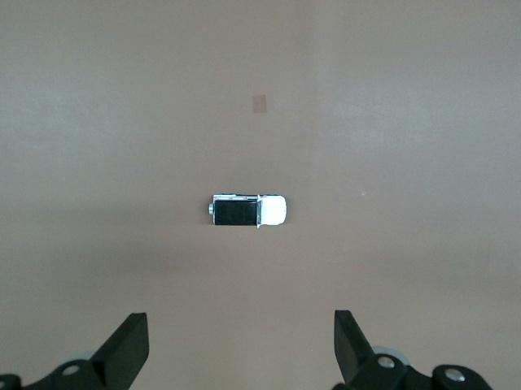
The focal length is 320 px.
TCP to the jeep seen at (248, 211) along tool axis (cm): 35.9
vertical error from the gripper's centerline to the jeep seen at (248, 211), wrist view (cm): up by 0.9
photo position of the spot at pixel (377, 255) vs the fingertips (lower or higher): higher
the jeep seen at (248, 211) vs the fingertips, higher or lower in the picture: higher
